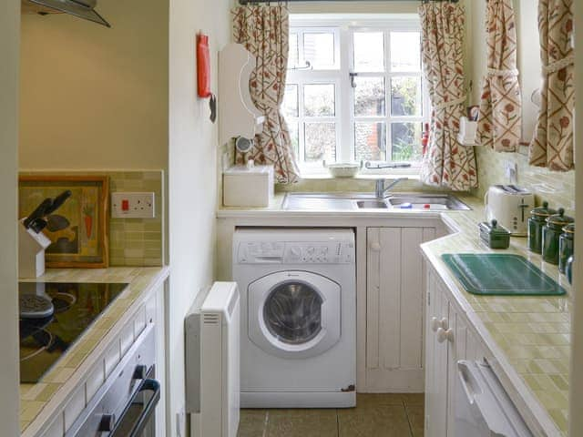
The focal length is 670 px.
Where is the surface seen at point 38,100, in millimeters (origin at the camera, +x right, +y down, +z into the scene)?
(-866, -404, 2303)

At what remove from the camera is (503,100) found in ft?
10.2

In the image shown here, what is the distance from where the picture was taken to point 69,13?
75.4 inches

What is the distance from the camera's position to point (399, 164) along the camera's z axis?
413cm

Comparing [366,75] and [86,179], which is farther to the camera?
[366,75]

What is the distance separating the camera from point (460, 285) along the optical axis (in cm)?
214

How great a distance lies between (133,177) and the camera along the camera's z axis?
7.71ft

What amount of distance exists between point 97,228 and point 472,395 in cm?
139

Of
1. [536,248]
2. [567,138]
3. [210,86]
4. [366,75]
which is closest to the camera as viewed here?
[567,138]

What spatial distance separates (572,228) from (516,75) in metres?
1.21

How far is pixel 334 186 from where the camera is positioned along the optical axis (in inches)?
166

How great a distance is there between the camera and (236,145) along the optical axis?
4008mm

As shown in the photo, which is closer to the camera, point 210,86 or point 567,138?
point 567,138

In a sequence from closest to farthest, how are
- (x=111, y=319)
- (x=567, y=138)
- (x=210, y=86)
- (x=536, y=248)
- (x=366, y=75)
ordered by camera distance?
1. (x=111, y=319)
2. (x=567, y=138)
3. (x=536, y=248)
4. (x=210, y=86)
5. (x=366, y=75)

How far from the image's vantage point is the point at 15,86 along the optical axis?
0.81 meters

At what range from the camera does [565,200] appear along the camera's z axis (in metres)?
2.67

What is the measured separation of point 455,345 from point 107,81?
1453mm

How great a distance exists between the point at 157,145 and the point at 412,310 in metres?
1.80

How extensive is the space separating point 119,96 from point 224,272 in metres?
1.46

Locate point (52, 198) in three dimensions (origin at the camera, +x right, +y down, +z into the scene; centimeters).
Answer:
(-83, -7, 233)

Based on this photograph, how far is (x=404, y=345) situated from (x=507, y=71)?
1.50 m

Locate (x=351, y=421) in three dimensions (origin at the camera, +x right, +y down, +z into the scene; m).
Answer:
(0.30, 1.01, 3.34)

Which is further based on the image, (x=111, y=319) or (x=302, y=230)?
(x=302, y=230)
